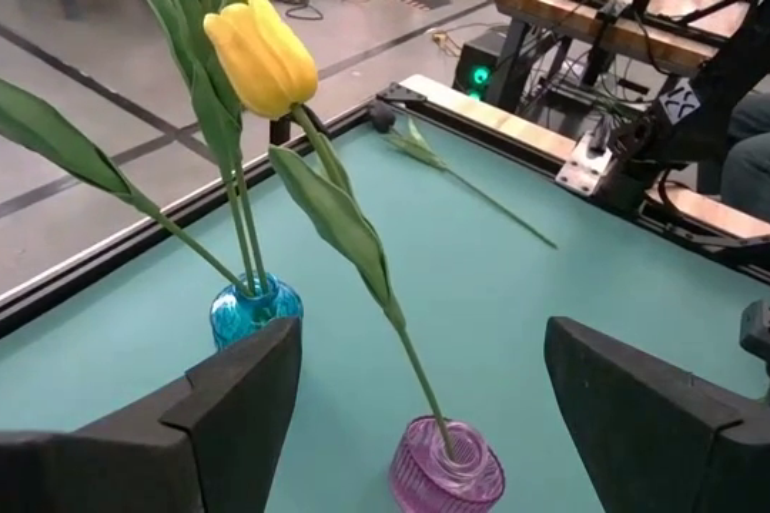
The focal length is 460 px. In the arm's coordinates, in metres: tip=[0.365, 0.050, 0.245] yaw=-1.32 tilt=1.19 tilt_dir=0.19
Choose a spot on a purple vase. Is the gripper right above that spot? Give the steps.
Purple vase: pixel (449, 463)
Going straight down, the gripper lands: below the image
Offset right in the image: about 0.055 m
Offset up in the image: about 0.054 m
Image right, in the arm's axes = (cos(yaw), sin(yaw)) = (cos(-1.32), sin(-1.32)) = (0.248, -0.969)
Image up, in the arm's axes = (-sin(yaw), cos(yaw)) = (0.969, 0.248)
Move = offset right * image right + offset up * image up = 0.055 * (0.248, -0.969) + 0.054 * (0.969, 0.248) = (0.066, -0.040) m
Target = tip + move = (0.365, 0.050) + (0.066, -0.040) = (0.431, 0.010) m
Distance to move = sqrt(0.066^2 + (-0.040)^2) = 0.077 m
Lined up (within 0.02 m)? 0.077 >= 0.02, so no
